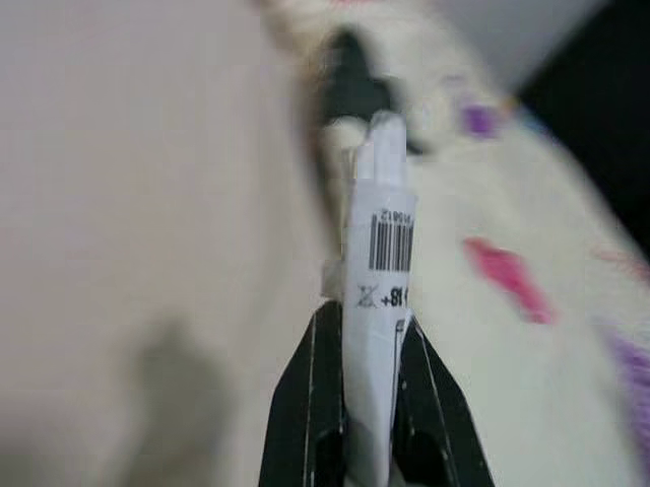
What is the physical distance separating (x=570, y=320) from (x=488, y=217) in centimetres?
9.8

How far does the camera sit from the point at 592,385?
265 millimetres

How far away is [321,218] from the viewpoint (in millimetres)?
305

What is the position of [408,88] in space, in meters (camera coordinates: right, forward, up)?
(0.075, 0.381, 0.144)

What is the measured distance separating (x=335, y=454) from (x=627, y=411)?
0.291 metres

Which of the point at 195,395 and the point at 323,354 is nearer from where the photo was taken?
the point at 323,354

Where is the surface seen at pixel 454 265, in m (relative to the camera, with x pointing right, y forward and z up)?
(0.081, 0.266, -0.014)

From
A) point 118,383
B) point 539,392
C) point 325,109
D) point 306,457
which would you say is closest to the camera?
point 306,457

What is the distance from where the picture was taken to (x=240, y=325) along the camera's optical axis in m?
0.220

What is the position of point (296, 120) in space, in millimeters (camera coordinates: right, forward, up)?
(-28, 362, 109)

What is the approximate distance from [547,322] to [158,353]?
9.70 inches

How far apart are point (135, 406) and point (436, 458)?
0.486 ft

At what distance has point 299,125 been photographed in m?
0.360

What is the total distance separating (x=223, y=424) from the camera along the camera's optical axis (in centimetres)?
18.5

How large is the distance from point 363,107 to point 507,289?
0.179 meters

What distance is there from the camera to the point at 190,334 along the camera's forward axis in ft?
0.663

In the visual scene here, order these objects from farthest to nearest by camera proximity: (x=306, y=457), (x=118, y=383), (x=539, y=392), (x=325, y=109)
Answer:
(x=325, y=109) > (x=539, y=392) > (x=118, y=383) > (x=306, y=457)

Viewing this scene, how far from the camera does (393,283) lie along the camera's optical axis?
73 millimetres

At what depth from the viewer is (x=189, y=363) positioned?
0.193 metres

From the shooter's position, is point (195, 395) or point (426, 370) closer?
point (426, 370)

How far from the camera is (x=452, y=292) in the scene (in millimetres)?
250

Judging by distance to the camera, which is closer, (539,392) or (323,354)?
(323,354)

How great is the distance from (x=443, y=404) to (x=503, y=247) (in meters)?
0.273
